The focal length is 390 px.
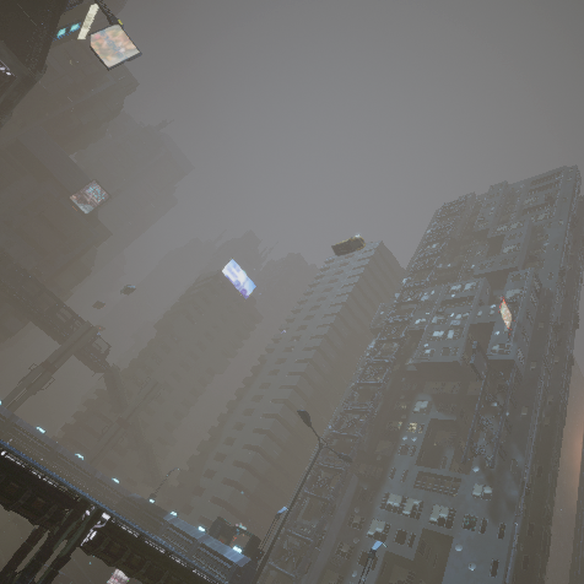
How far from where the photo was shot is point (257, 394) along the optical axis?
71832 mm

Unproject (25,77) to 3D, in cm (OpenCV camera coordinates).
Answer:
(-2655, -2113, 4180)

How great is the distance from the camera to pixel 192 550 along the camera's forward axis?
103ft

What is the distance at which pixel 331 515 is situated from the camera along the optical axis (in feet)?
132

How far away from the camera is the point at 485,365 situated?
134 ft

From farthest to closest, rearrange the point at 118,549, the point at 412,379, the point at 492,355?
the point at 412,379
the point at 492,355
the point at 118,549

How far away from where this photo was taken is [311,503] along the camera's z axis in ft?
150

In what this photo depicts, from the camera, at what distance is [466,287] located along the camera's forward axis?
53.8 m

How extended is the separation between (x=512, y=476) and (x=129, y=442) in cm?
6053

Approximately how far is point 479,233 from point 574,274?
1554 centimetres

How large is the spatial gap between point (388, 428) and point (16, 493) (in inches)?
1547

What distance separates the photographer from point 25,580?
1680 cm

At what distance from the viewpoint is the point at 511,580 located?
95.8 feet

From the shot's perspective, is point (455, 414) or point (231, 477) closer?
point (455, 414)

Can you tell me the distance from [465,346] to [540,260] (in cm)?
1861

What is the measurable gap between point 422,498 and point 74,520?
31.6 m

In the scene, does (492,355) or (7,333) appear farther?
(7,333)

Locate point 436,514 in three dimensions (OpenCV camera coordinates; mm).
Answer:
(13741, 21217, 35316)

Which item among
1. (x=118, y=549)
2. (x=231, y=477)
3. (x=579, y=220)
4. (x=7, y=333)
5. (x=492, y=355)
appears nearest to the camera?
(x=118, y=549)

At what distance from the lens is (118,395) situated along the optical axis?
213ft

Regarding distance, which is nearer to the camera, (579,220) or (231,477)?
(231,477)

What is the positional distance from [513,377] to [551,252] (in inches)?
932

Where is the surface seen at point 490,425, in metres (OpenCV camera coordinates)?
(20.52, 13.85, 38.98)
